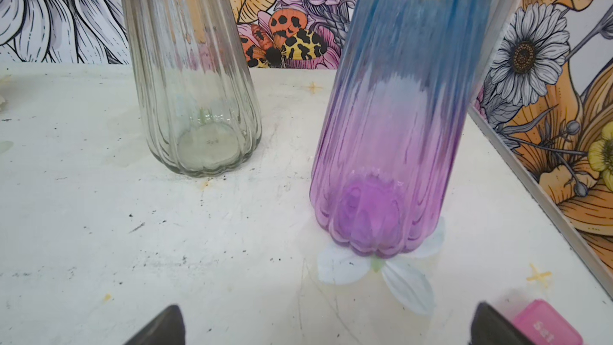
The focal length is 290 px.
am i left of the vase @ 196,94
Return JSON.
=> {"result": false}
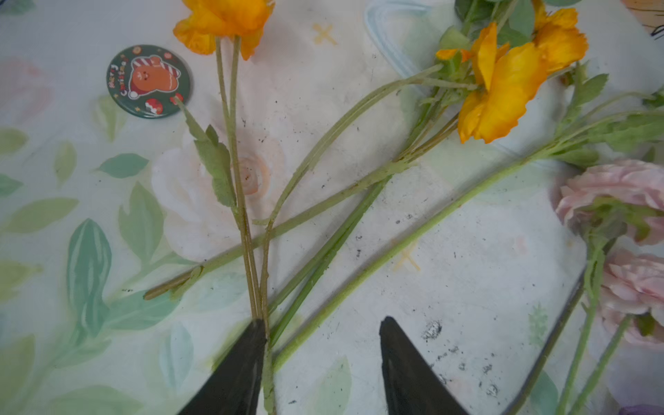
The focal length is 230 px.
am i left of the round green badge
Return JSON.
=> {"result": false}
